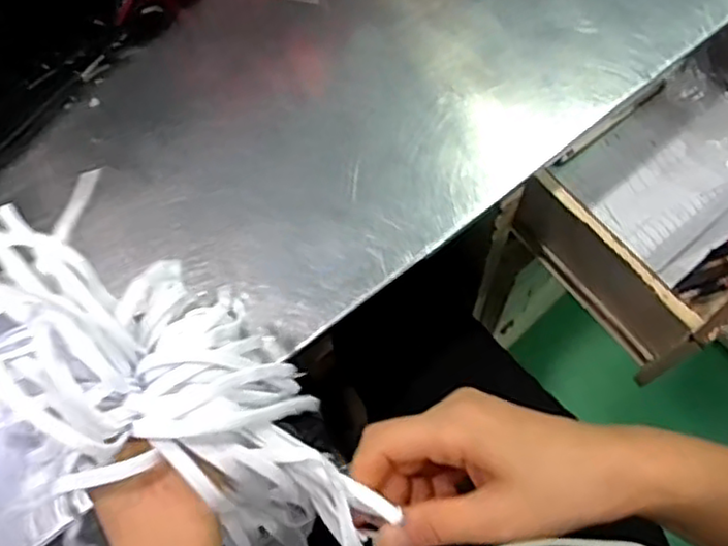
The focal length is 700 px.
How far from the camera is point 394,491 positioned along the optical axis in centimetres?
33.9

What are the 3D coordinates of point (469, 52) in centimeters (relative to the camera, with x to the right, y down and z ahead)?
(8.3, -17.6, 53.8)

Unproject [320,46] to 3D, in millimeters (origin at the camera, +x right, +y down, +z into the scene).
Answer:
(-36, -186, 557)

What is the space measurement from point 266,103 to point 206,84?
56mm

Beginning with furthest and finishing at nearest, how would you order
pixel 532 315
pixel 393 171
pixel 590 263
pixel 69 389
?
pixel 532 315 → pixel 590 263 → pixel 393 171 → pixel 69 389

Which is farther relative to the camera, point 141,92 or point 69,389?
point 141,92

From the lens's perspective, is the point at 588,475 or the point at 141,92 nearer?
the point at 588,475

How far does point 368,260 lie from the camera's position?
48.4 cm

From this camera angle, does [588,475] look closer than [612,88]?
Yes

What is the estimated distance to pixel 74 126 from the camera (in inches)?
20.92

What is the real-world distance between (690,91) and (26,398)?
21.71 inches

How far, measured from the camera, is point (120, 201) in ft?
1.639

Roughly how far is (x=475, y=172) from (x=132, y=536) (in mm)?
323

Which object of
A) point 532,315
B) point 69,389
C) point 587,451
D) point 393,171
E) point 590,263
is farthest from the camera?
point 532,315

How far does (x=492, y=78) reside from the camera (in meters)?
0.530

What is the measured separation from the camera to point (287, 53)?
1.838 feet

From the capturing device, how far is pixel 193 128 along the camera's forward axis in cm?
52.9

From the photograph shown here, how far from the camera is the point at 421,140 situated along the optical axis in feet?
1.687

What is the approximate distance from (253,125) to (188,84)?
0.070m

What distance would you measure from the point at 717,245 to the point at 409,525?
17.34 inches

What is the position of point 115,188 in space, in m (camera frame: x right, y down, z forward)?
(-0.180, -0.062, 0.503)

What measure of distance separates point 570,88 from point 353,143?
0.578 feet

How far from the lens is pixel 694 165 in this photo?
2.060 ft
